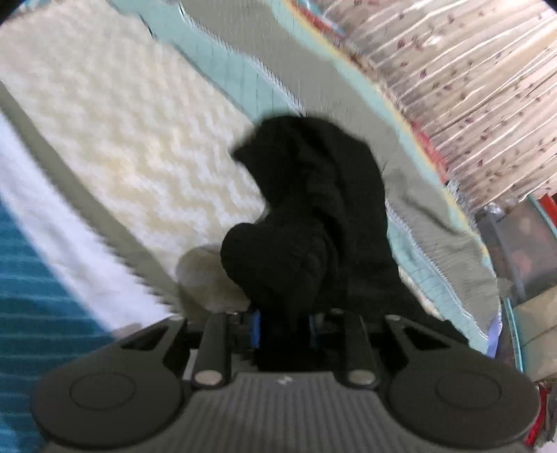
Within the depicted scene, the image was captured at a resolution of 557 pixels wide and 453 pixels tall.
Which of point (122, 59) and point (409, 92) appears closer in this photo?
point (122, 59)

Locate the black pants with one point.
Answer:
[313, 216]

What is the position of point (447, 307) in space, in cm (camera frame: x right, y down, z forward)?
(39.8, 16.8, 53.0)

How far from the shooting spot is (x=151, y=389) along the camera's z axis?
50 millimetres

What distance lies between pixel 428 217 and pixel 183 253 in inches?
20.96

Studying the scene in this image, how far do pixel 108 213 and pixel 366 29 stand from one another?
1.163 m

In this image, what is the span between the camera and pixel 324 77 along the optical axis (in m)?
0.440

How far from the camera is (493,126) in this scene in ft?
2.729

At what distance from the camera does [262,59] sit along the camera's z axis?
360 millimetres

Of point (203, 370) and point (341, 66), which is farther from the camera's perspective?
point (341, 66)

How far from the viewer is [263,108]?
355 mm

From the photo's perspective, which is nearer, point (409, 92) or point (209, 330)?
point (209, 330)

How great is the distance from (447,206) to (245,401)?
732mm

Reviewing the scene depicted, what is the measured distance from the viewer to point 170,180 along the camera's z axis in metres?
0.206

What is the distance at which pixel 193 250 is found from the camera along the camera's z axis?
0.195 m

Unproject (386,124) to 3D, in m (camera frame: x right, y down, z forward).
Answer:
(0.231, -0.263, 0.520)

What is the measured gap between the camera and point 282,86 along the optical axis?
0.369 meters

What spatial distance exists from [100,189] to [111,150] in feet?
0.144
